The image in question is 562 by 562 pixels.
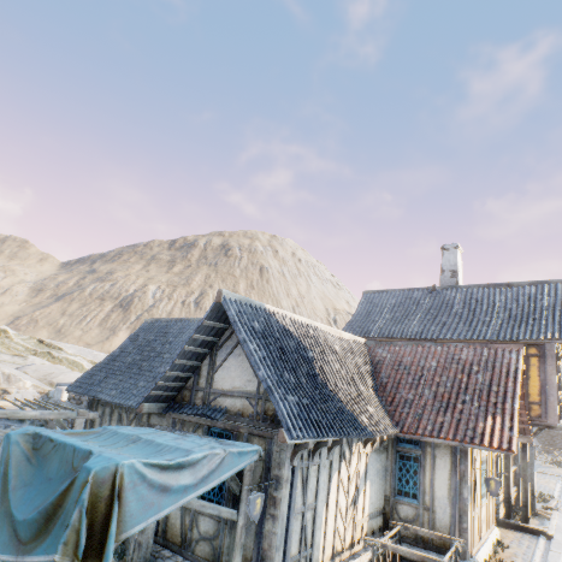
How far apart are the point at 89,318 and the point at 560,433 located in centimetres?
7396

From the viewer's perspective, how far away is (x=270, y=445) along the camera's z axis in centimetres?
795

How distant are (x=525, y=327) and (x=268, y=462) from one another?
1238 cm

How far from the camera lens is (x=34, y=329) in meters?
69.6

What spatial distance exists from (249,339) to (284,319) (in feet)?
7.52

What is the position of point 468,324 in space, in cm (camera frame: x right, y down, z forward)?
(828, 199, 1621)

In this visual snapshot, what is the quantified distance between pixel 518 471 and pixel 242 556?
14334 mm

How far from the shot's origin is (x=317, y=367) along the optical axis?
34.1 feet

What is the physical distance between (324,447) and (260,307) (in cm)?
387

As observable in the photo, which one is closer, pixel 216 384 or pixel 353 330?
pixel 216 384

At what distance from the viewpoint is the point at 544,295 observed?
51.2 feet

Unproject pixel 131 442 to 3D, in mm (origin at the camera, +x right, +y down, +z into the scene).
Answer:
(-2785, 3091, 7378)

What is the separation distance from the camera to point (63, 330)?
69.9 m

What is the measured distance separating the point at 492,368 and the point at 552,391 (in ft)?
14.0

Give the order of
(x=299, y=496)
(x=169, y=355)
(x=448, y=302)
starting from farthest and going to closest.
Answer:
(x=448, y=302) → (x=169, y=355) → (x=299, y=496)

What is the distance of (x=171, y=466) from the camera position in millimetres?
6113

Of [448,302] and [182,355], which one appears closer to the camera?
[182,355]

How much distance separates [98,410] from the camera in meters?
13.2

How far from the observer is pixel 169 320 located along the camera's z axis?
50.8ft

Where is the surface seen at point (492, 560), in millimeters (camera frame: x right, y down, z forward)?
(6244, 8270, 10450)

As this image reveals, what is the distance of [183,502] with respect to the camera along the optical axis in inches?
245

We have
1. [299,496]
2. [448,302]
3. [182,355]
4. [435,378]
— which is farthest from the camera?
[448,302]

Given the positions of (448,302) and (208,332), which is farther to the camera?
(448,302)
